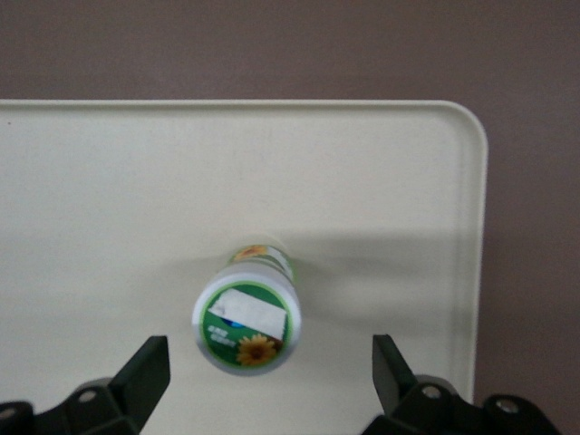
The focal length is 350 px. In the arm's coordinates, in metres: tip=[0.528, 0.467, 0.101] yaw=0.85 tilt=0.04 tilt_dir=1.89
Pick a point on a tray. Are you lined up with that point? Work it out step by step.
Tray: at (130, 198)
Spot straight below the gripper: (272, 337)
Gap right in the picture ≈ -0.107 m
Gap up in the picture ≈ 0.060 m
Picture right, in the arm's axes = (cos(yaw), sin(yaw)) = (cos(0.85), sin(0.85)) = (0.660, 0.751)
Picture up, in the arm's axes = (-sin(yaw), cos(yaw)) = (-0.751, 0.660)
Move = gap right × picture right + gap up × picture up = -0.107 × (0.660, 0.751) + 0.060 × (-0.751, 0.660) = (-0.116, -0.041) m
New position = tip + move = (0.528, 0.467) + (-0.116, -0.041) = (0.412, 0.426) m
Length of the move = √((-0.116)² + (-0.041)²) = 0.123 m
Lined up (within 0.02 m)? 0.123 ≥ 0.02, so no
